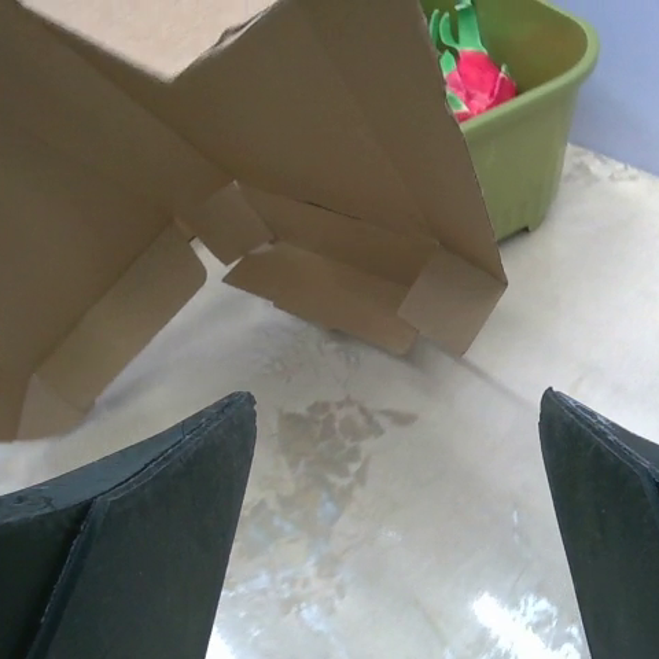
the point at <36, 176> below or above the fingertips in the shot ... Above.
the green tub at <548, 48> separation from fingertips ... 0.44 m.
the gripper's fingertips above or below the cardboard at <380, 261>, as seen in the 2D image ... Below.
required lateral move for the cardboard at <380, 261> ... Left.
